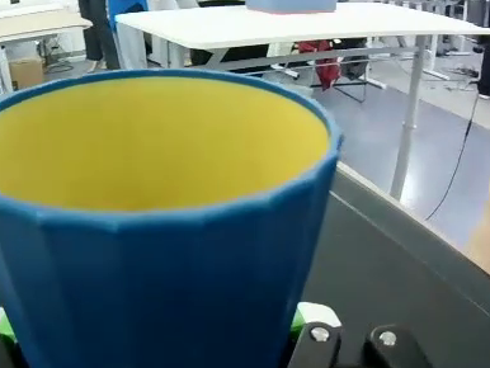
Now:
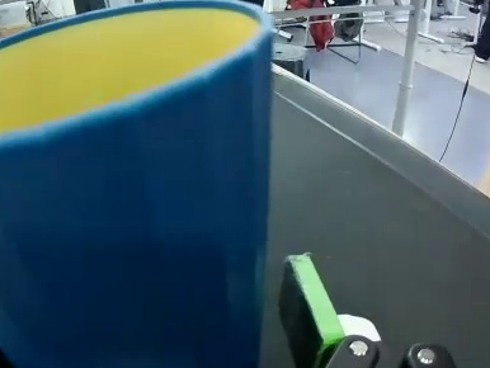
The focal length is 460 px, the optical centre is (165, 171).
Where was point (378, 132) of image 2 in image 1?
[372, 196]
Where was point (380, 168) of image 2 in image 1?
[371, 231]
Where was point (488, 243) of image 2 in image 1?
[467, 304]
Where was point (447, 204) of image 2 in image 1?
[432, 267]
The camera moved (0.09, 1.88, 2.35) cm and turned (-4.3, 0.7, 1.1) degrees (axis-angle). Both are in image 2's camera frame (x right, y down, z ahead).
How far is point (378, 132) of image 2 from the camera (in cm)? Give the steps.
In image 1: (372, 196)
Lens distortion: too large to triangulate
Depth by eye ≈ 29.3 cm
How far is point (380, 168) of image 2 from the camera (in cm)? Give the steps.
In image 1: (371, 231)
Lens distortion: too large to triangulate
Depth by eye ≈ 26.8 cm
